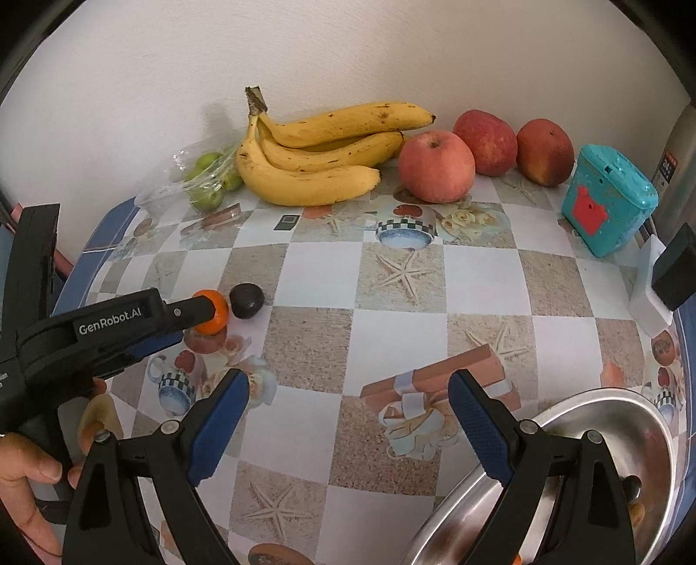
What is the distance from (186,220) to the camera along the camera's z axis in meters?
0.312

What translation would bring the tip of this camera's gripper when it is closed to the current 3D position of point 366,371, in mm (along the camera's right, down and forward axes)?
(11, 11, 41)

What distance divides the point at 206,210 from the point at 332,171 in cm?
18.4

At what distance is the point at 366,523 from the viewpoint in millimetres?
120

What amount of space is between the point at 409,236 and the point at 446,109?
0.680ft

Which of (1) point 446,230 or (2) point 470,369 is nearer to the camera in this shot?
(2) point 470,369

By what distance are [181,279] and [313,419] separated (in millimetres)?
206

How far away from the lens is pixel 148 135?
322 millimetres

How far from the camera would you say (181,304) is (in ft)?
0.491

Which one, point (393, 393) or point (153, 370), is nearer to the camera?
point (393, 393)

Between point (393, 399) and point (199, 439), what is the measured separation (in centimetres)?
12.1

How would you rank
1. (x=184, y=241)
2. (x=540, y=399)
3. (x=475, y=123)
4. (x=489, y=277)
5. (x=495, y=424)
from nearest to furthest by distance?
(x=495, y=424), (x=540, y=399), (x=489, y=277), (x=475, y=123), (x=184, y=241)

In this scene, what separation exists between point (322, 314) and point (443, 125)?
290 mm

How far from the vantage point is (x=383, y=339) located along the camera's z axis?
0.179 m

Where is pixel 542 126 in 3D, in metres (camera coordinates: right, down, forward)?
(0.212, -0.187, 0.185)

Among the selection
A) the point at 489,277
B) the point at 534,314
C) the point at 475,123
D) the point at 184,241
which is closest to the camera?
the point at 534,314

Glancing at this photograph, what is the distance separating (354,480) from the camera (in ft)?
0.448

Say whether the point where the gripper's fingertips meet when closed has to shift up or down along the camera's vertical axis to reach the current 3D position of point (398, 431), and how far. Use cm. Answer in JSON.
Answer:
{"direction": "down", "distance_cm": 4.5}

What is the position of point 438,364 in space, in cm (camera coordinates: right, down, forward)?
(5.9, 4.3, 16.3)

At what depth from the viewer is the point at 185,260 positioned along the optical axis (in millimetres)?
263

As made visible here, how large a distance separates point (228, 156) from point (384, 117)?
7.23 inches

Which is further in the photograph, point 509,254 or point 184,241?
point 184,241

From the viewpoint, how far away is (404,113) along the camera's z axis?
220 millimetres

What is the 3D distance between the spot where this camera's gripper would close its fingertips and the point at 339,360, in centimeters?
4.9

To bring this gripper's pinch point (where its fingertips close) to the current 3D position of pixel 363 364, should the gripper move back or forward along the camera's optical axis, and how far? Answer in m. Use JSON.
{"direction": "forward", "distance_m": 0.044}

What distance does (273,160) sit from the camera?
26.7cm

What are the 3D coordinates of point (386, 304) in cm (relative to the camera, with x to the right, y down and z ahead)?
(2.8, 0.4, 19.1)
